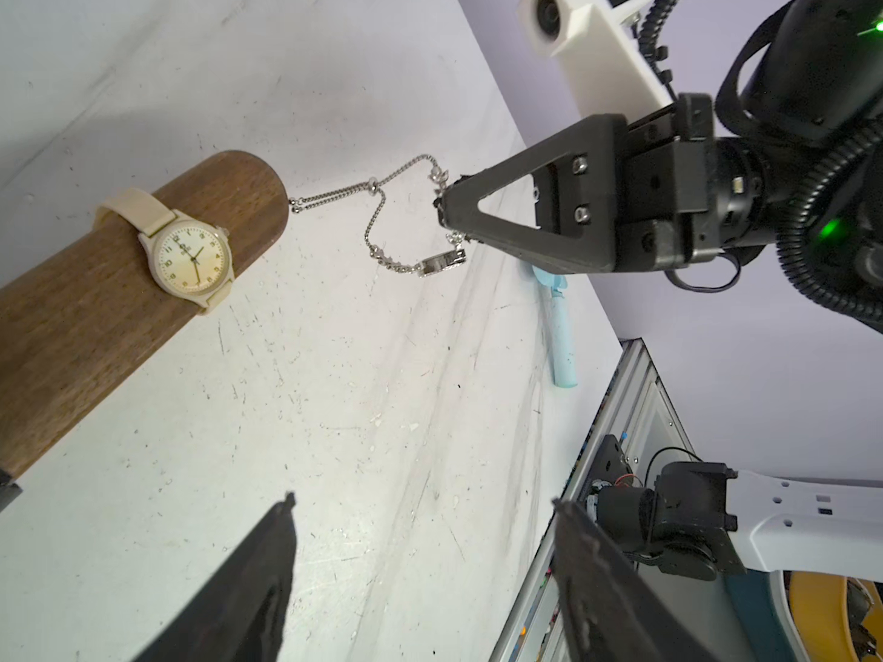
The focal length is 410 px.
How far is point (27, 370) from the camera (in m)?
0.140
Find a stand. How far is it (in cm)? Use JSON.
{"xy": [66, 305], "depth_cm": 14.9}
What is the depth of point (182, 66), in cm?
28.8
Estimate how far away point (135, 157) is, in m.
0.254
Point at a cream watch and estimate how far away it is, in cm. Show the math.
Pixel: (188, 257)
Edges: (150, 273), (186, 214)
Size in the image = √((186 − 150)² + (273 − 214)²) = 69 px
Actual size ≈ 2.7 cm
Depth = focal length × actual size / size in the image = 410 × 2.7 / 69 = 16.0 cm
